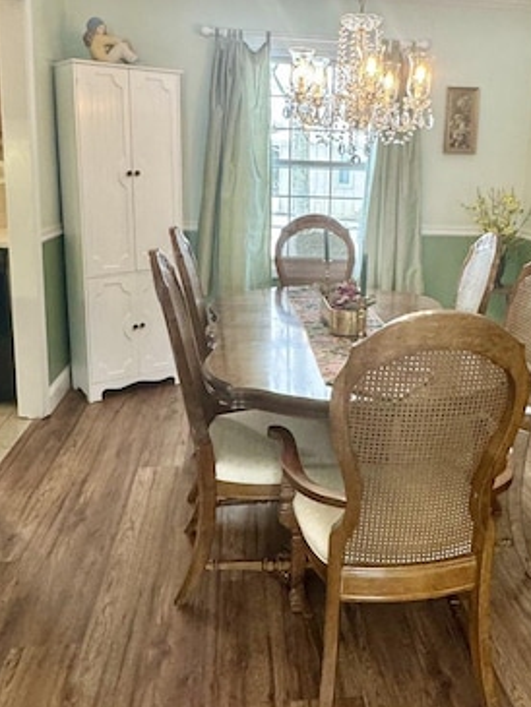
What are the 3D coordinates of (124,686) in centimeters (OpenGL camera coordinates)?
(-36, -90, -195)

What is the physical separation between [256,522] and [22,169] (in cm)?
214

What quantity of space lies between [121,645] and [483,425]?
1316mm

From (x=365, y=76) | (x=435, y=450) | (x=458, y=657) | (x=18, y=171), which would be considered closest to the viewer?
(x=435, y=450)

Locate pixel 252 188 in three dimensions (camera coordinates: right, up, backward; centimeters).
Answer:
(-5, 109, -420)

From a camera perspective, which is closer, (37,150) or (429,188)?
(37,150)

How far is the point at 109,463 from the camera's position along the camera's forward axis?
10.7ft

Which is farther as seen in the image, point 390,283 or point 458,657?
point 390,283

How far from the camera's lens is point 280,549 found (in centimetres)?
258

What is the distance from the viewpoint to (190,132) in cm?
418

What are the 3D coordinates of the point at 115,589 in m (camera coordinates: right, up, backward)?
(-0.48, -0.78, -2.36)

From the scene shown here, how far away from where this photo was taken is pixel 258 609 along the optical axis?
224 cm

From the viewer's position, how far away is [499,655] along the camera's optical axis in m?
1.99

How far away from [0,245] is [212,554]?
239cm

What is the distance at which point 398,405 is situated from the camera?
1.42m

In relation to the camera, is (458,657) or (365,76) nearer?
(458,657)

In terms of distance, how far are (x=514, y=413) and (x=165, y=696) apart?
4.02ft

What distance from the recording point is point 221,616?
2.21 meters

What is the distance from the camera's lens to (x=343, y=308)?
99.5 inches

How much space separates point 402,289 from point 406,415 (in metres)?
3.12

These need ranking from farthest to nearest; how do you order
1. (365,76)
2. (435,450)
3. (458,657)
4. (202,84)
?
(202,84), (365,76), (458,657), (435,450)

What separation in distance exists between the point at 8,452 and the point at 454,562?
240 cm

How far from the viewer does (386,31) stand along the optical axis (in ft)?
13.3
